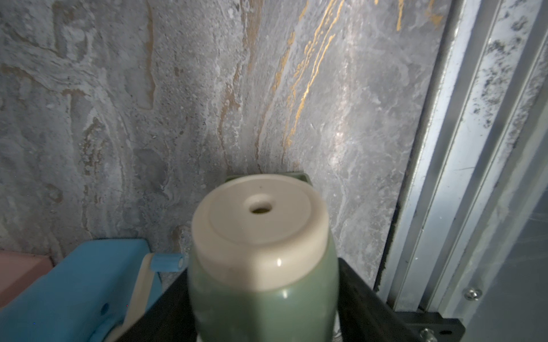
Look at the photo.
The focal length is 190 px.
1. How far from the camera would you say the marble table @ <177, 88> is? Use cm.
I'd say 11.2 centimeters.
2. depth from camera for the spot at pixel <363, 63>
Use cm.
Estimated at 10.7 centimeters.
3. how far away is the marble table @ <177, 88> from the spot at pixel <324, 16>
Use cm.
Around 8.8 centimeters, point to point.
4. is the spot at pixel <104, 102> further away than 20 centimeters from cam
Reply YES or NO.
NO
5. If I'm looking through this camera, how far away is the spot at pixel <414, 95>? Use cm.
The depth is 11.2 centimeters.
